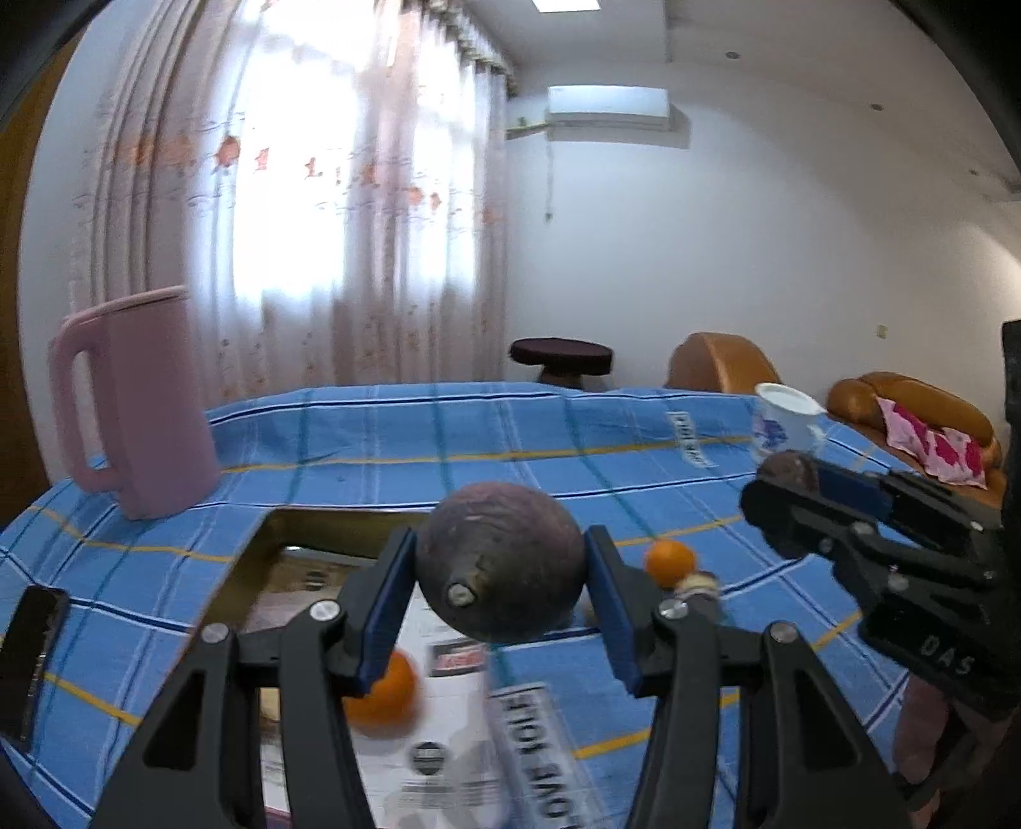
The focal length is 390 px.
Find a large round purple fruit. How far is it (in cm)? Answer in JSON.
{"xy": [501, 553], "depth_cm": 9.3}
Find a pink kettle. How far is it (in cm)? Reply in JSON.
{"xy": [178, 458], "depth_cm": 28.3}
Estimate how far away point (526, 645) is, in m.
0.20
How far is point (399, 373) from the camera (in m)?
1.68
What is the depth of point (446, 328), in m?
2.08
